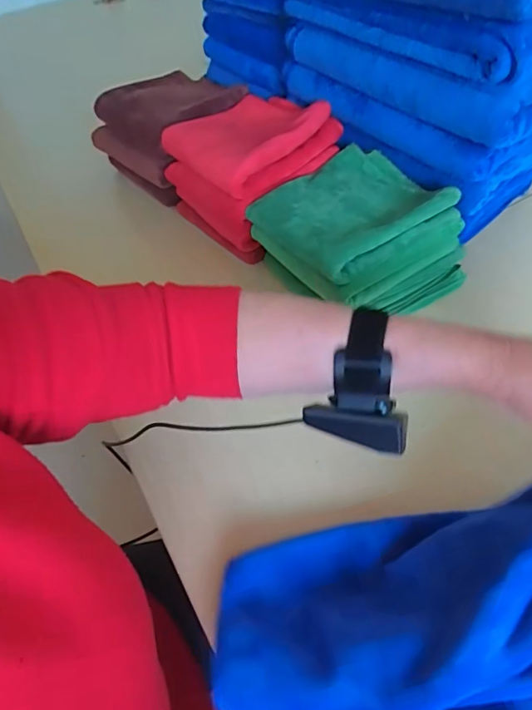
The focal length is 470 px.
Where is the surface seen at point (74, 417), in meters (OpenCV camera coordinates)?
(-0.111, 0.036, 0.269)

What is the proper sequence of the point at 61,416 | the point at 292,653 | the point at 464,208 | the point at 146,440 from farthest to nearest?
the point at 464,208 → the point at 146,440 → the point at 292,653 → the point at 61,416

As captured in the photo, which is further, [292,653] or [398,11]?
[398,11]

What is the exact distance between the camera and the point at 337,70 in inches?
20.60

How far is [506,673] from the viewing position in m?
0.251

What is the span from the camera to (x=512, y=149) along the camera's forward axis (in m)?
0.464

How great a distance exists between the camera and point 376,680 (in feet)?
0.871

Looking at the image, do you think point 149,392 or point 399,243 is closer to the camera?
point 149,392

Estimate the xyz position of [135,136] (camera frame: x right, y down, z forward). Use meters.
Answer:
(-0.195, -0.325, 0.695)

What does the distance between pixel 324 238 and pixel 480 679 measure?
349 mm

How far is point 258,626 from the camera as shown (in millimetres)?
298

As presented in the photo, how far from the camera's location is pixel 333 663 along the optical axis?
280mm

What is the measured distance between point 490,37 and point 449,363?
29.7 cm

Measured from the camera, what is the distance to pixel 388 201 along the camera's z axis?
1.593ft

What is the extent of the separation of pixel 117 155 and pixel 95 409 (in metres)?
0.518

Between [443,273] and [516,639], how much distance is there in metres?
0.352

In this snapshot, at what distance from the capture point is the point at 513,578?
270mm

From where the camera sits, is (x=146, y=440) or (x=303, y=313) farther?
(x=146, y=440)

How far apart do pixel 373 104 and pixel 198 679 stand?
598 millimetres

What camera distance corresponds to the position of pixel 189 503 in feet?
1.334

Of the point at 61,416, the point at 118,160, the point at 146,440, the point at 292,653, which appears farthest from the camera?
the point at 118,160

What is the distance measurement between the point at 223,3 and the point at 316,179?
316mm

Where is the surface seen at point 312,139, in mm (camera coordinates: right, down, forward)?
(55, -252, 545)
